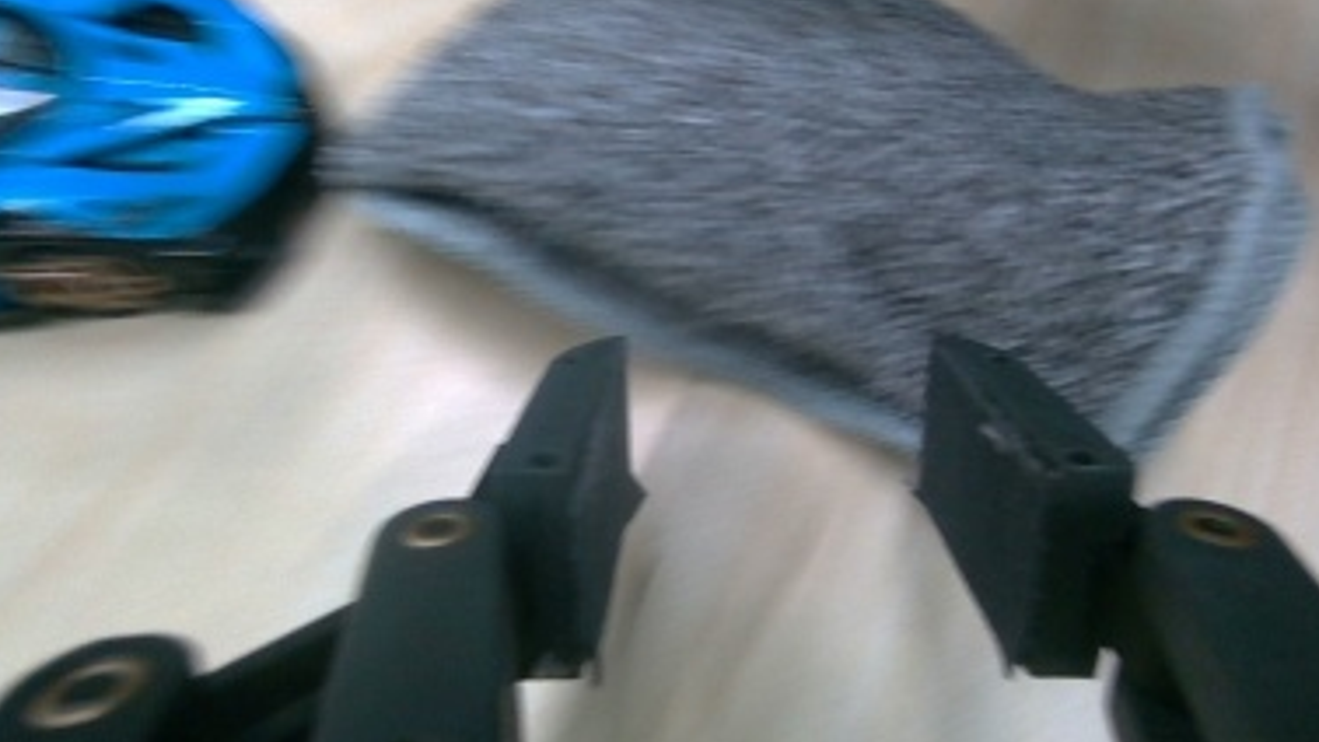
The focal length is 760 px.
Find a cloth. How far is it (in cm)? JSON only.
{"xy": [837, 194], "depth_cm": 14.5}
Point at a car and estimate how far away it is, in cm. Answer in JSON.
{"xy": [117, 124], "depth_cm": 12.5}
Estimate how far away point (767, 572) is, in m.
0.127
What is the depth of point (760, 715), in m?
0.118
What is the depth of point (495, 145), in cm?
12.3
